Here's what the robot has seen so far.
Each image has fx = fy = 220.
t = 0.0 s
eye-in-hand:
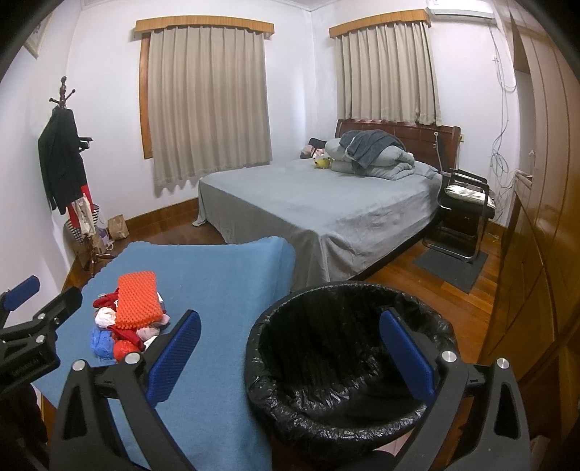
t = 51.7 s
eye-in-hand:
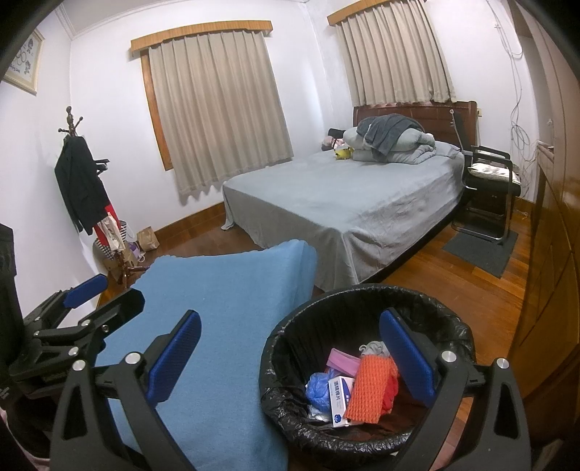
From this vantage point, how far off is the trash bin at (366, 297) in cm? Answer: 43
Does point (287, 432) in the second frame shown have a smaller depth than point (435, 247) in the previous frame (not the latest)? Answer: Yes
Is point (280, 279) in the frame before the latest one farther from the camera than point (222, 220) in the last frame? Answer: No
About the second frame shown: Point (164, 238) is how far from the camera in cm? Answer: 243
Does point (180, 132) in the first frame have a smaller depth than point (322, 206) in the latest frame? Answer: No
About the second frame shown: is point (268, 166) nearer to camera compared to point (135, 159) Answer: No
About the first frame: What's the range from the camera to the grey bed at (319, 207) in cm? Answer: 104
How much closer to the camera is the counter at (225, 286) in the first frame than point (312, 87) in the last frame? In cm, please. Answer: 226
